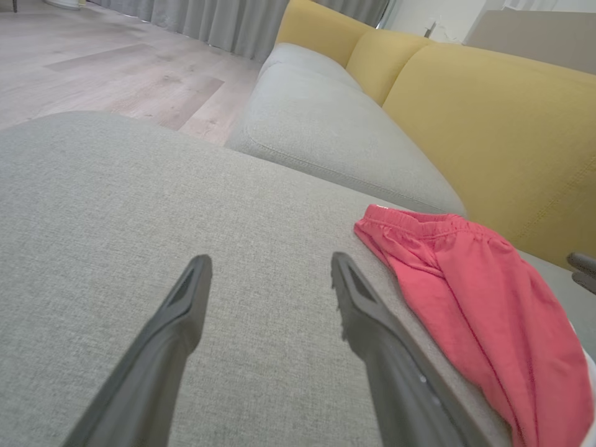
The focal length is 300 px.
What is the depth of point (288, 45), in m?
2.27
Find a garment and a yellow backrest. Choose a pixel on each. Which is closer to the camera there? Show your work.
Garment: at (480, 298), depth ≈ 22.6 cm
Yellow backrest: at (540, 135), depth ≈ 60.9 cm
Depths: 22.6 < 60.9
Closer: garment
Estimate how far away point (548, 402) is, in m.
0.18
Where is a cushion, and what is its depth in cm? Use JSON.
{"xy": [314, 126], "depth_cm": 68.0}
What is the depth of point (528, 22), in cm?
115.0
